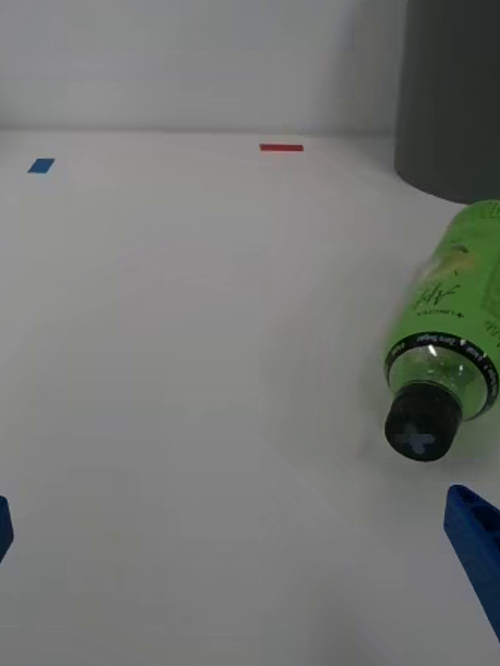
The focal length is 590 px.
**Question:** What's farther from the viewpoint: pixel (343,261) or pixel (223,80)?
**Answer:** Pixel (223,80) is further.

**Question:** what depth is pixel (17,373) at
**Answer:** Maybe 33.6 centimetres.

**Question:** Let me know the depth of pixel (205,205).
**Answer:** It's roughly 51.6 centimetres from the lens.

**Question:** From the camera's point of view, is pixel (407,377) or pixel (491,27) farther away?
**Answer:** It would be pixel (491,27).

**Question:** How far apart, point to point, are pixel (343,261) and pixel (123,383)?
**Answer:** Around 20.0 centimetres, point to point.

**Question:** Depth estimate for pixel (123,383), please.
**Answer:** About 33.1 centimetres from the camera.

